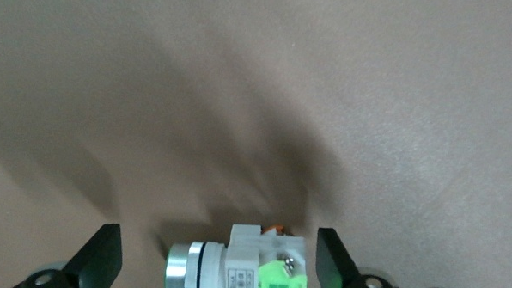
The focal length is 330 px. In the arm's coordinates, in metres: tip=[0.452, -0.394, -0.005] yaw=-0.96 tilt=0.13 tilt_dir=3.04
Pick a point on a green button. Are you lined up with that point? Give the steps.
Green button: pixel (240, 282)
Spot straight below the gripper: (218, 252)
Offset right in the picture ≈ 0.013 m
Offset up in the picture ≈ 0.002 m
Picture right, in the arm's axes = (cos(yaw), sin(yaw)) = (cos(-0.96), sin(-0.96)) = (0.574, -0.819)
Picture up, in the arm's axes = (-sin(yaw), cos(yaw)) = (0.819, 0.574)
Move = offset right × picture right + offset up × picture up = 0.013 × (0.574, -0.819) + 0.002 × (0.819, 0.574) = (0.009, -0.009) m
Target = tip + move = (0.452, -0.394) + (0.009, -0.009) = (0.461, -0.403) m
Length of the move = √(0.009² + (-0.009)²) = 0.013 m
Lined up (within 0.02 m)? 0.013 < 0.02, so yes
